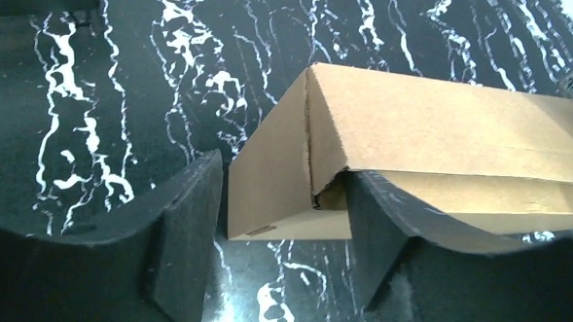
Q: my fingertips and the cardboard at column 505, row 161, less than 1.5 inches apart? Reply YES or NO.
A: NO
